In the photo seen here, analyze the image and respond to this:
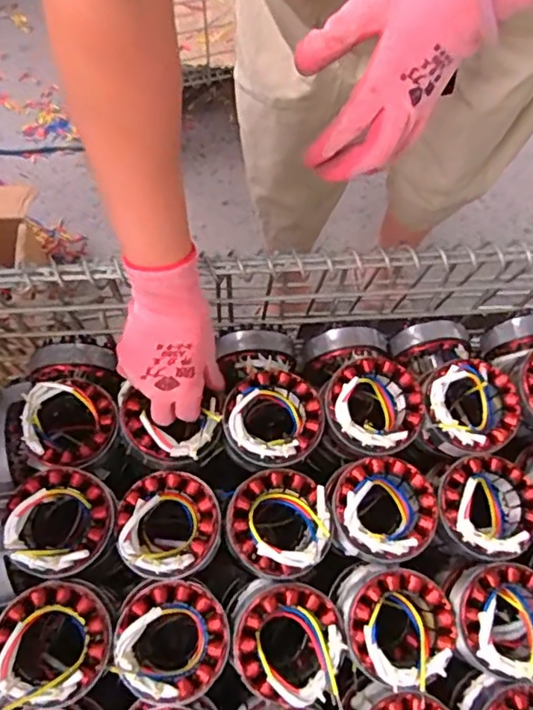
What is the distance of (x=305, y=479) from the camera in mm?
493

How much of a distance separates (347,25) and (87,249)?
0.76 meters

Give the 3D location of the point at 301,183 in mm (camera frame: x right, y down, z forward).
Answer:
(41, -203, 702)

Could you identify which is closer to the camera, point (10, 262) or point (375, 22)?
point (375, 22)

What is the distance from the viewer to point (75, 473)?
19.23 inches

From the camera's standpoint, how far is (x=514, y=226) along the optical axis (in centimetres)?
110.2

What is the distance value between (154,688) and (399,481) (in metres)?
0.25

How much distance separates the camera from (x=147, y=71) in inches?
13.23

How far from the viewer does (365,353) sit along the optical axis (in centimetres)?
56.9

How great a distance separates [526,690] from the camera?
0.43 metres

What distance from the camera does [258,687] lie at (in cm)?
43.5

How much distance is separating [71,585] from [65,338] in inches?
9.07

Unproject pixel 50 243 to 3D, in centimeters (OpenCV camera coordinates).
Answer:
(-37.6, -19.3, 103.0)

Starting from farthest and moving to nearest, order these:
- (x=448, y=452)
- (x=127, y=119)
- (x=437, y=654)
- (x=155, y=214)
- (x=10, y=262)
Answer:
(x=10, y=262) > (x=448, y=452) > (x=437, y=654) > (x=155, y=214) > (x=127, y=119)

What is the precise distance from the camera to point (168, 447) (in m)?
0.48

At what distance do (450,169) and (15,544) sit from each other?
595 millimetres

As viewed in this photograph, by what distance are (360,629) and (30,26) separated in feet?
4.18

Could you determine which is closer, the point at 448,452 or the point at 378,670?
the point at 378,670

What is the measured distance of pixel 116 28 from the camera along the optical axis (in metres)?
0.31

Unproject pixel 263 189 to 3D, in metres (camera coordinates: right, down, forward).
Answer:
(-0.004, -0.202, 0.722)

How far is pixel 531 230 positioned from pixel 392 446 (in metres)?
0.77

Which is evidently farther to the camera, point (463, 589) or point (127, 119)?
point (463, 589)

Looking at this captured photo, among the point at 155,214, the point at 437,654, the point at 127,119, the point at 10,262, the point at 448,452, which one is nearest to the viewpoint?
the point at 127,119
